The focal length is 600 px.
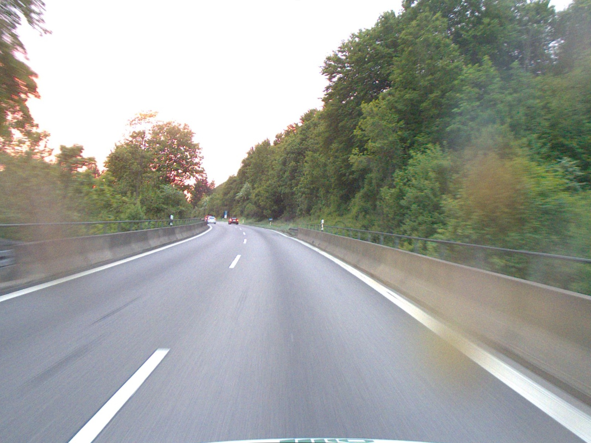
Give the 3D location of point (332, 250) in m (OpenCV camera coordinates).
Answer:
(1.68, 1.23, 26.73)

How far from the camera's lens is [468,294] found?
921 cm

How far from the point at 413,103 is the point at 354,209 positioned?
12.1 m

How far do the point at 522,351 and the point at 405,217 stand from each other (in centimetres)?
3306

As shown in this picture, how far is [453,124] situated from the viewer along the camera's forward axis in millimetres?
41613

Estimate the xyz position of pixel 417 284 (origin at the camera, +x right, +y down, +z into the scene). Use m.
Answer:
(2.49, 1.22, 12.21)

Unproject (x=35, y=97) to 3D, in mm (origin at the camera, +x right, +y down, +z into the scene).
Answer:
(-8518, -3871, 19507)

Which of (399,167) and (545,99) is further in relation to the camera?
(545,99)

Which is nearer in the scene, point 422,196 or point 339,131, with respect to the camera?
point 422,196

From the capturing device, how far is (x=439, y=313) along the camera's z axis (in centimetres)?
990

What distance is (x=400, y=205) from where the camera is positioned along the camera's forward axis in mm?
42328

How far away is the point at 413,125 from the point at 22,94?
4210 centimetres

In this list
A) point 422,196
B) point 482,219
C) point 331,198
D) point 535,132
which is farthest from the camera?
point 331,198

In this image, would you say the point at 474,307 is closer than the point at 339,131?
Yes

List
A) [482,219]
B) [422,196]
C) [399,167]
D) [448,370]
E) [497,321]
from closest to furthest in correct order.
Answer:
[448,370], [497,321], [482,219], [422,196], [399,167]

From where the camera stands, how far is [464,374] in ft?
20.2

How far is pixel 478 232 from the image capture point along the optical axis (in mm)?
23062

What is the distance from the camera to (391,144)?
46502 millimetres

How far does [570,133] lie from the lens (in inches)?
1705

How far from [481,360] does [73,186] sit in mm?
23902

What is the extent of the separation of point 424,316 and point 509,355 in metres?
2.71

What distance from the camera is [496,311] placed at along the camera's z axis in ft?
26.2

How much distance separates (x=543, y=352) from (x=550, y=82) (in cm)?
4949
